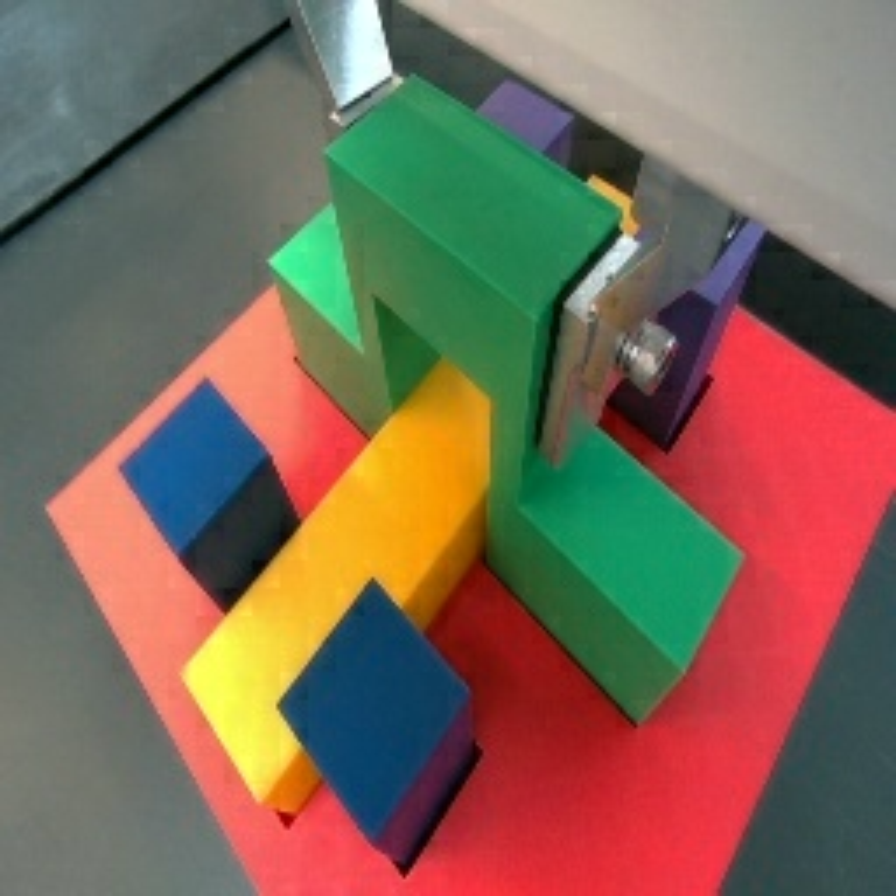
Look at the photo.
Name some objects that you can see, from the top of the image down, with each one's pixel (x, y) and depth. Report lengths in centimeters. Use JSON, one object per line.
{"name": "purple block", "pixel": [530, 117], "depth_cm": 19.2}
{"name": "purple block", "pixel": [701, 313], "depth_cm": 15.7}
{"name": "red board", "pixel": [796, 467], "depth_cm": 19.0}
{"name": "blue block", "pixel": [208, 484], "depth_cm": 14.0}
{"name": "yellow block", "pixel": [411, 509], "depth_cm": 16.2}
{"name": "blue block", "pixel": [376, 708], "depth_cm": 11.5}

